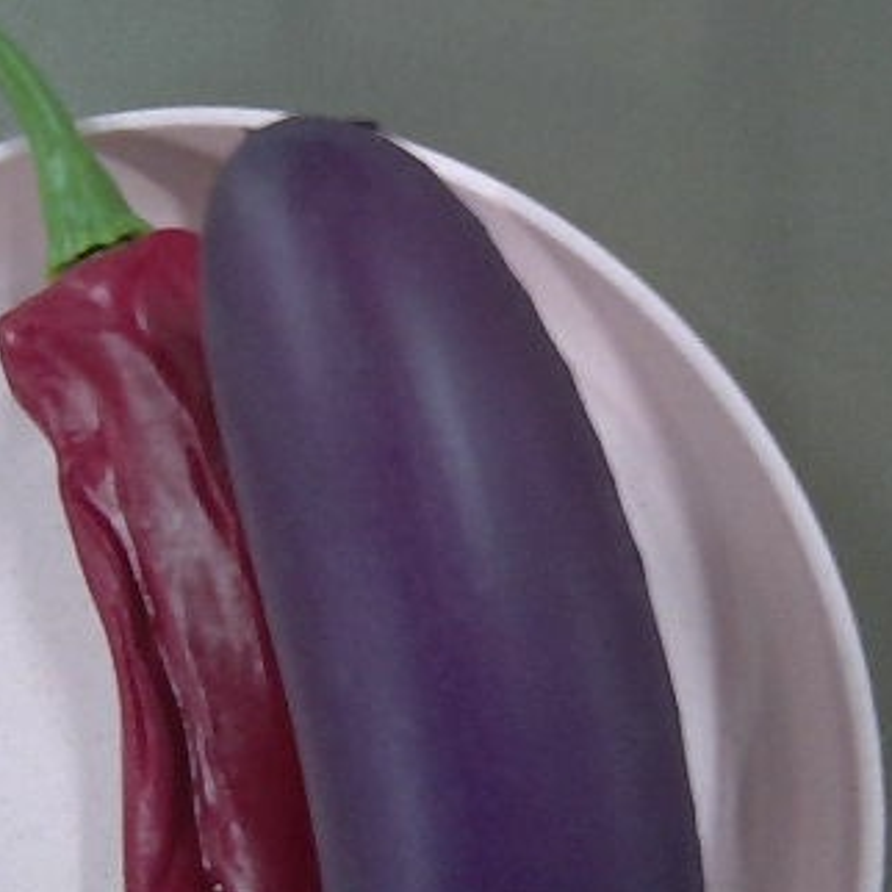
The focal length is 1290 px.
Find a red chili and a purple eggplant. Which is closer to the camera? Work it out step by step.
Red chili: pixel (101, 353), depth ≈ 17.3 cm
Purple eggplant: pixel (452, 583), depth ≈ 11.6 cm
Compare the depths: 11.6 < 17.3
Closer to the camera: purple eggplant
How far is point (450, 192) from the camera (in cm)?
13.8
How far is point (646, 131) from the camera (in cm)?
20.2
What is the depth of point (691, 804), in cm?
12.6
